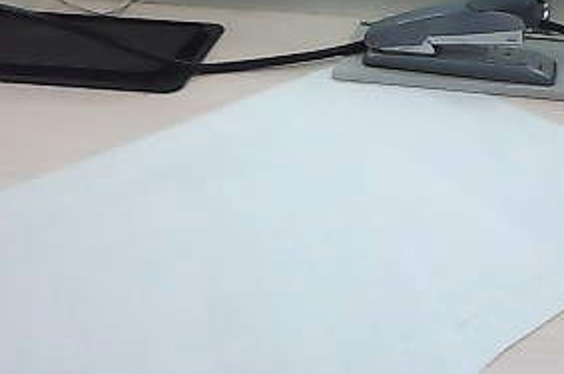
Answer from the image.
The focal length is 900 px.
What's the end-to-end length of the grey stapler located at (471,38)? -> Roughly 4.3 inches.
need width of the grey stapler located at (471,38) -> Maybe 2.0 inches.
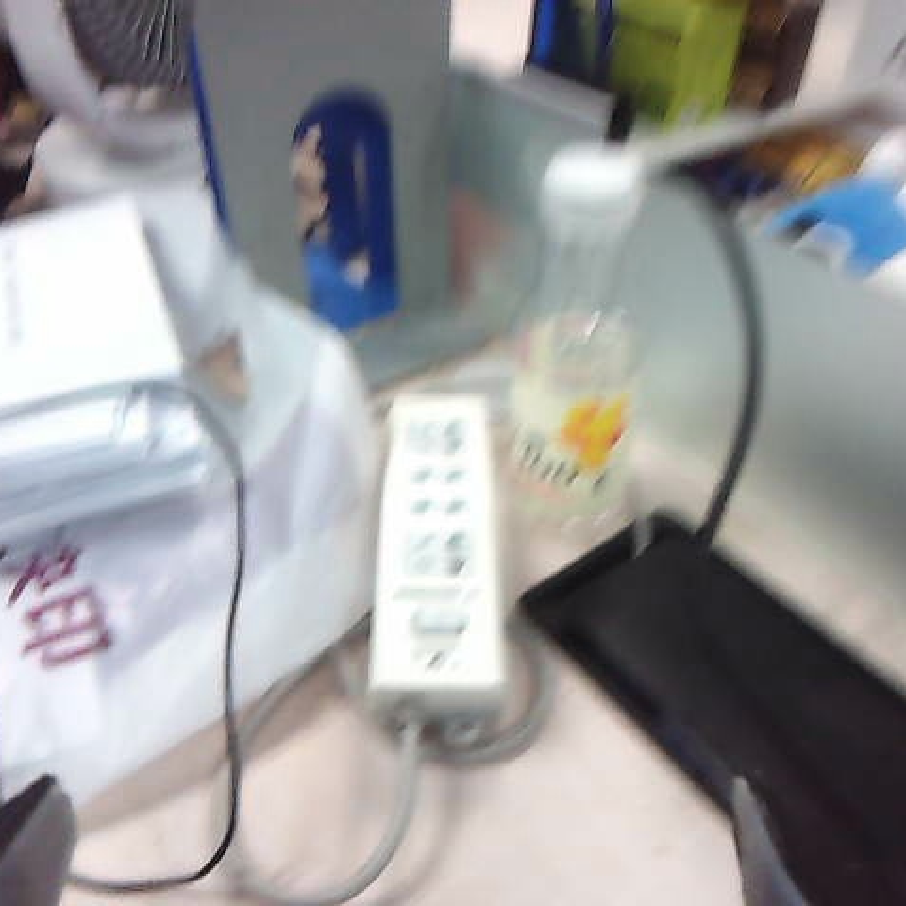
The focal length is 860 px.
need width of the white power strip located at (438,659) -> Maybe 2.2 inches.
